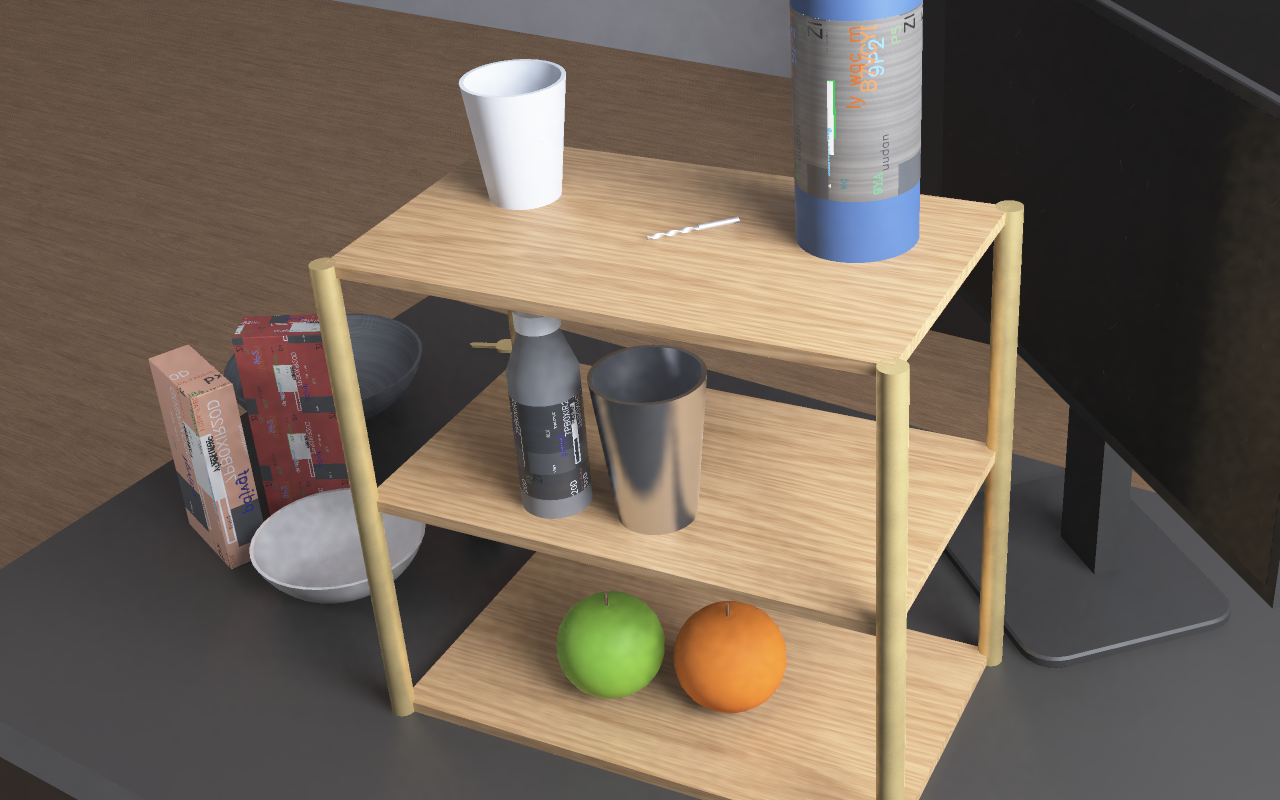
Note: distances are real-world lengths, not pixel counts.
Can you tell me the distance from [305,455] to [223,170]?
3.276 meters

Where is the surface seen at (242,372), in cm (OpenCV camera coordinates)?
(-32.6, -2.3, 140.4)

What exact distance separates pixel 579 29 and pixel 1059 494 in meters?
4.000

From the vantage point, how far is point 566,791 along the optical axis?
118.1 cm

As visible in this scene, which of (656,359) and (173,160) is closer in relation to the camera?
(656,359)

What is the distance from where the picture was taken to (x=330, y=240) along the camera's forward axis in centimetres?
411.7

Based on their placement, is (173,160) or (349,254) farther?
(173,160)

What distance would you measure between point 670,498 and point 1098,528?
39.6 cm

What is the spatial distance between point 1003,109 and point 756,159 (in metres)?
3.082

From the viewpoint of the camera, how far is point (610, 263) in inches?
41.43

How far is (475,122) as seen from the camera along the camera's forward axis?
3.619ft

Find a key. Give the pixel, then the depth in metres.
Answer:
(499, 345), 1.731 metres

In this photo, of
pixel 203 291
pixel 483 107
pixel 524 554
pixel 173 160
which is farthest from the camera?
pixel 173 160

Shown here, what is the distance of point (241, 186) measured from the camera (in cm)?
444.3

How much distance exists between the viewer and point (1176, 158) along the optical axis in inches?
42.30

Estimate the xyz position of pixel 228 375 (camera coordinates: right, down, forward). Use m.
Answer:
(-0.390, -0.023, 1.622)

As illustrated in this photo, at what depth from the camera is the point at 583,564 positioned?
4.568ft

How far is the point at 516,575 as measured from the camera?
4.547 ft
